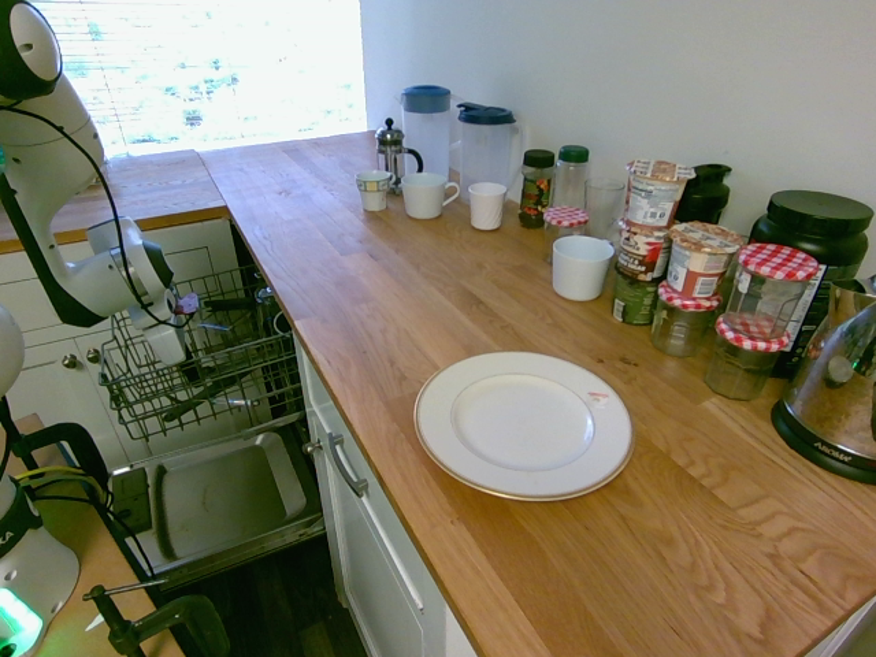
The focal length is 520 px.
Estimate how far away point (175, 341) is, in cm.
92.4
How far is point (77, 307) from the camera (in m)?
0.78
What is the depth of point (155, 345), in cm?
91.2
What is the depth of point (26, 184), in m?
0.67
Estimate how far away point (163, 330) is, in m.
0.91
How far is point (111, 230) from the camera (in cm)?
85.7
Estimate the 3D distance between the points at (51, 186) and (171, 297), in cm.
31.5
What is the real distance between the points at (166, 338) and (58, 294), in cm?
17.8
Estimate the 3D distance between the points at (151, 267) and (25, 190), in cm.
19.5
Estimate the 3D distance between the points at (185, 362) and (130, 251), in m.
0.27
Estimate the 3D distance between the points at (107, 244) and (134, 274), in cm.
10.2
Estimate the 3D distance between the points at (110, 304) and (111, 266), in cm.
5.9
